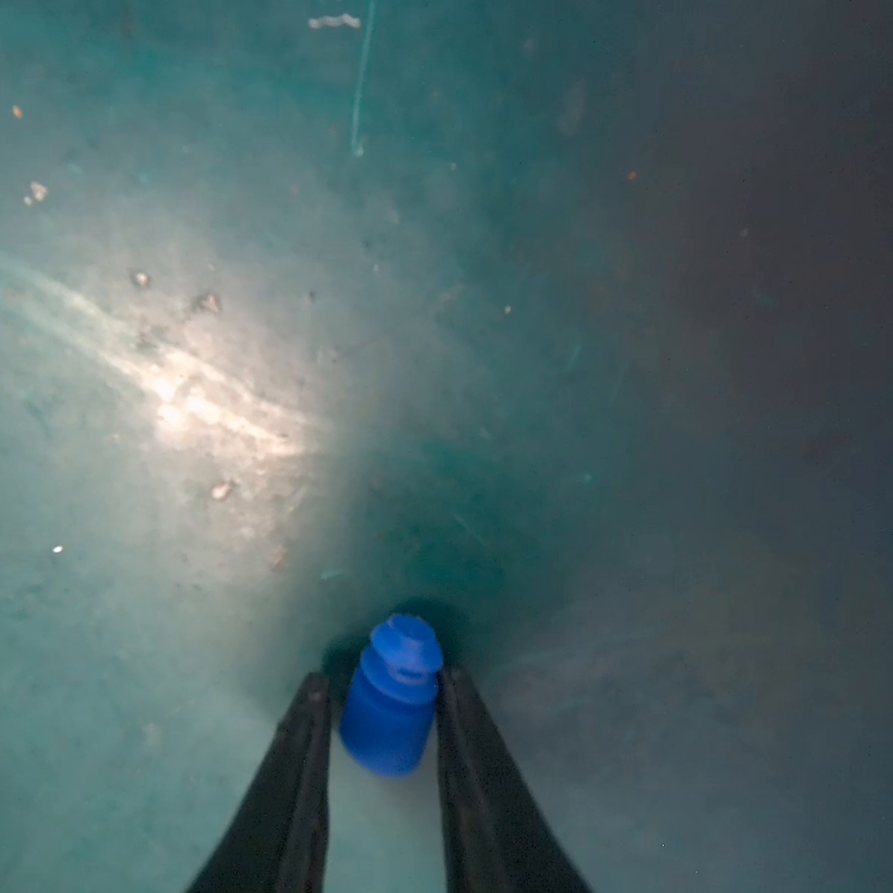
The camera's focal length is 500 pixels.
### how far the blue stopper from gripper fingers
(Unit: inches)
0.5 inches

